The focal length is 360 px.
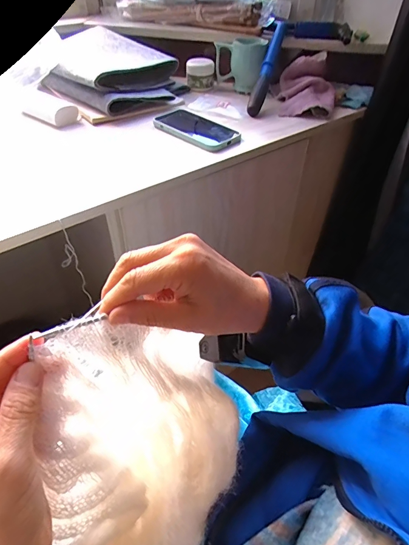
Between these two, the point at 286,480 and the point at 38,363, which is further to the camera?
the point at 286,480

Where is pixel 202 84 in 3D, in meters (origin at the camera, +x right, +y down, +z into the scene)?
(-0.003, -0.413, 0.800)

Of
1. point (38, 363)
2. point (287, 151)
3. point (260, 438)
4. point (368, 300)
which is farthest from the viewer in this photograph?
point (368, 300)

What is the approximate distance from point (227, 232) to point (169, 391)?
0.45 m

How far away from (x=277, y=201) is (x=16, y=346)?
0.64 m

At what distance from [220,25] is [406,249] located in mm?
668

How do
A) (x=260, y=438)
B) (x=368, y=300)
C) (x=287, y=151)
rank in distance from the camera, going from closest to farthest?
(x=260, y=438) < (x=287, y=151) < (x=368, y=300)

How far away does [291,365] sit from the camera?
301mm

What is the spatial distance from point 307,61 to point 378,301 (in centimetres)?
66.3

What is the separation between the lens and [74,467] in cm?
22.9

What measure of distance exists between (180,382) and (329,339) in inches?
4.85

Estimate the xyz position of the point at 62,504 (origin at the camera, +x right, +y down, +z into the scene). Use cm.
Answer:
(-8.9, 14.5, 22.9)

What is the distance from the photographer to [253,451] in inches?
12.31

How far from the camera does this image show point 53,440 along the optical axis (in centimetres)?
21.7

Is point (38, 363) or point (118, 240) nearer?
point (38, 363)

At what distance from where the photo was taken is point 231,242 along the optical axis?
0.72 meters

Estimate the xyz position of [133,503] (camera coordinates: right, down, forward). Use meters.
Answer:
(-0.052, 0.167, 0.264)

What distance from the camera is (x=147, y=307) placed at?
248 millimetres

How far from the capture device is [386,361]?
0.31 metres

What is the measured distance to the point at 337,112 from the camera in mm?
737

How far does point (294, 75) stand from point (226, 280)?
679mm

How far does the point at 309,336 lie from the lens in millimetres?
284

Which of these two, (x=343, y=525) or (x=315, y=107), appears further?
(x=315, y=107)
